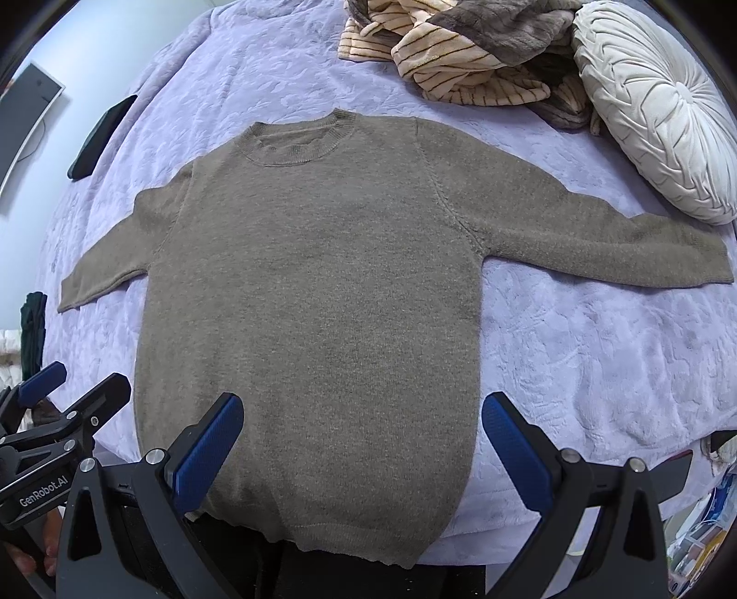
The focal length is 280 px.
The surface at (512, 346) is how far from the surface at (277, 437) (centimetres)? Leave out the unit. 20.4
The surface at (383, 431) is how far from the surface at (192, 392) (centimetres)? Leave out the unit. 17.7
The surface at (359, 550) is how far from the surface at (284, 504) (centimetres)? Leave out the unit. 9.6
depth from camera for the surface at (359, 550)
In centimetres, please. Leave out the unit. 20.6
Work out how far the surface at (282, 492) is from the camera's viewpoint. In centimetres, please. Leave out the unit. 19.6
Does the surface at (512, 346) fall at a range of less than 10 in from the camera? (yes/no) yes
